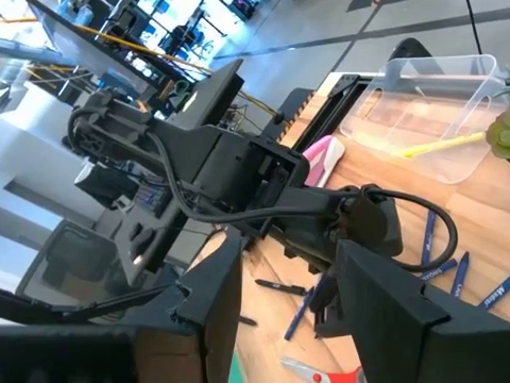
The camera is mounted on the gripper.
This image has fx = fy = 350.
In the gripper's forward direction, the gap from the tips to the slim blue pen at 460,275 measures 21.2 centimeters.
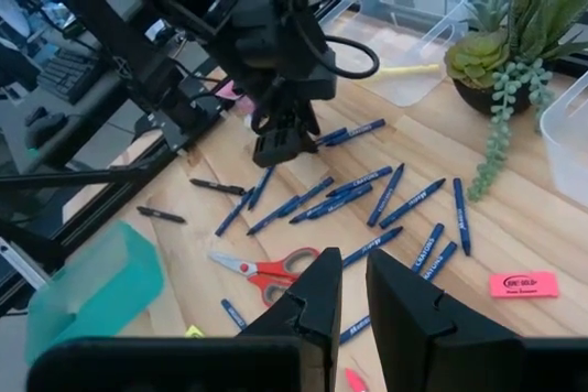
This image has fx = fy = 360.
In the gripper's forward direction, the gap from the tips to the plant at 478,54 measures 29.5 centimeters.
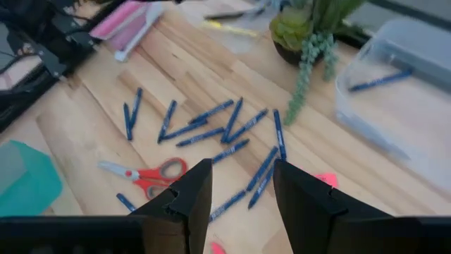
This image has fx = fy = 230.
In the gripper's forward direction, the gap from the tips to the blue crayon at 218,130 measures 26.3 centimeters.
